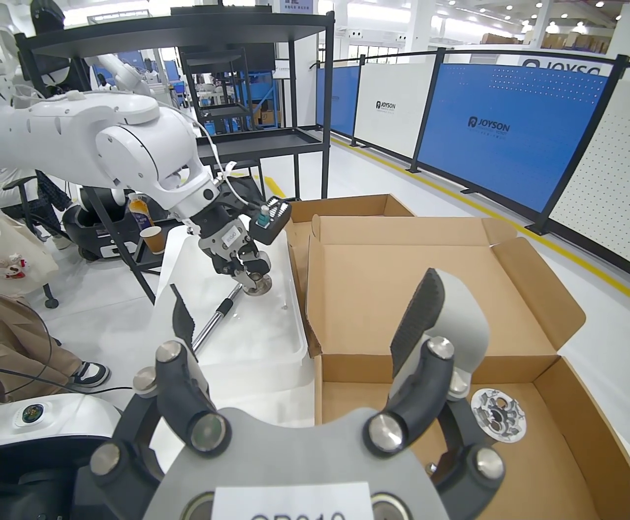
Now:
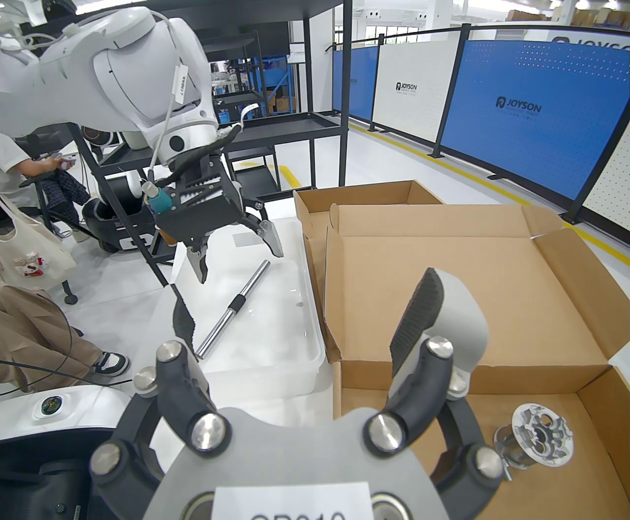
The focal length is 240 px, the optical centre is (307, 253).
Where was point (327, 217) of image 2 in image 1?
[309, 227]
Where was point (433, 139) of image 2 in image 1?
[410, 155]
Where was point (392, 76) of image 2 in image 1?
[372, 95]
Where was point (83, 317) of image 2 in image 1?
[61, 327]
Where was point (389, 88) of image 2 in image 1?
[369, 106]
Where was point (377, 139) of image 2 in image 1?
[358, 153]
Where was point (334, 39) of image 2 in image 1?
[318, 57]
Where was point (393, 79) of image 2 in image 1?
[373, 97]
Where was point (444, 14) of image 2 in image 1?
[423, 36]
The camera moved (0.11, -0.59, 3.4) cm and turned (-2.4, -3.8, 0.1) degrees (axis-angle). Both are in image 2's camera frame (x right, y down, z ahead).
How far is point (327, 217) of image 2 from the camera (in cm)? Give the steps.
Same point in image 1: (309, 227)
Lens distortion: small
With the camera's turn undone = (309, 227) rotated by (2.4, 3.8, -0.1) degrees = (325, 217)
Disparity in x = 325 - 327 = -2 px, too small to triangulate
Depth: about 60.3 cm
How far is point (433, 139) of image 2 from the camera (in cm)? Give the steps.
Same point in image 1: (410, 155)
Lens distortion: small
With the camera's turn undone = (410, 155) rotated by (2.4, 3.8, -0.1) degrees = (431, 139)
Disparity in x = 431 - 433 = -2 px, too small to triangulate
Depth: about 215.4 cm
